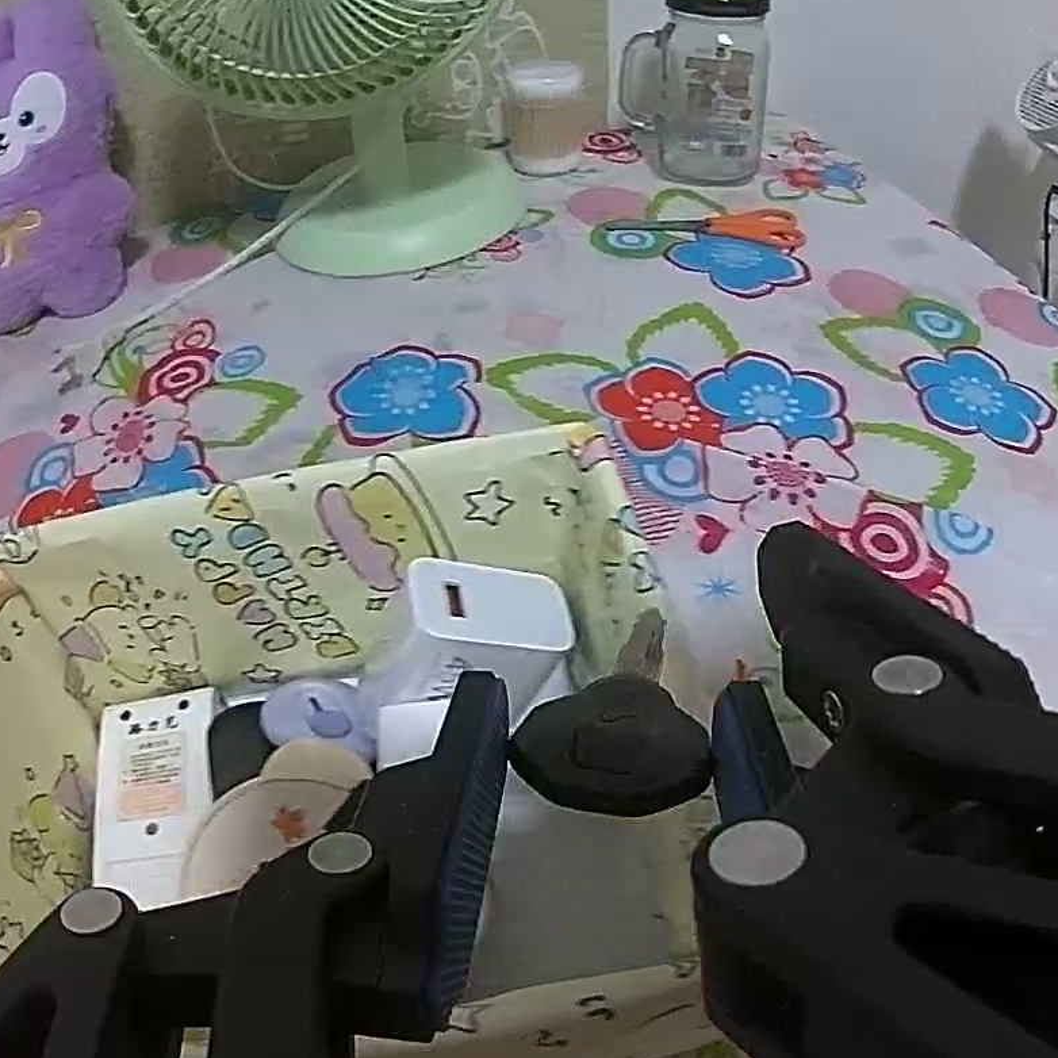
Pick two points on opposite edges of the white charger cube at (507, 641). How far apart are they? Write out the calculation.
Real span ≈ 5.0 cm
Edge pixels: (388, 638), (572, 643)
Apparent span = √((572 - 388)² + (643 - 638)²) = 184 px
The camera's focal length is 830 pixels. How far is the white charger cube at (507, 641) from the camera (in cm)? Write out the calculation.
Distance from the camera = focal length × real span / apparent span = 830 × 5.0 / 184 = 22.6 cm
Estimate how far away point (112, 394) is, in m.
0.40
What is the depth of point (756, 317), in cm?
44.6
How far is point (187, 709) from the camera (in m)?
0.24
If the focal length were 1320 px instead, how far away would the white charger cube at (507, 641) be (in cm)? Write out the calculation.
Distance from the camera = focal length × real span / apparent span = 1320 × 5.0 / 184 = 35.9 cm
